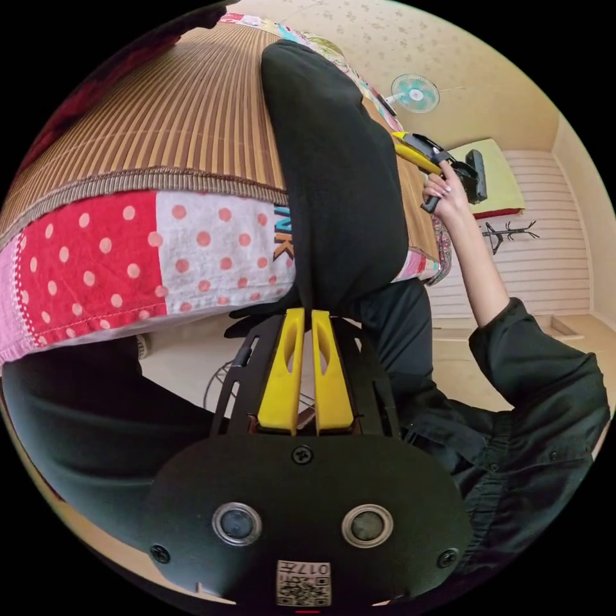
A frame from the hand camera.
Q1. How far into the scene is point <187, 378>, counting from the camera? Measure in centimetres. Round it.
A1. The distance between the lens and point <187, 378> is 63 cm.

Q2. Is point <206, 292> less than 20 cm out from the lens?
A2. Yes

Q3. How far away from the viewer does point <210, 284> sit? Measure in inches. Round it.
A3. In this image, the depth of point <210, 284> is roughly 5 in.

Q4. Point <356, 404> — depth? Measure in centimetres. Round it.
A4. From the lens, point <356, 404> is about 7 cm away.

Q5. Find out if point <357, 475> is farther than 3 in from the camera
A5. No

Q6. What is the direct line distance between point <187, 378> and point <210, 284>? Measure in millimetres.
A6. The vector from point <187, 378> to point <210, 284> has a length of 723 mm.

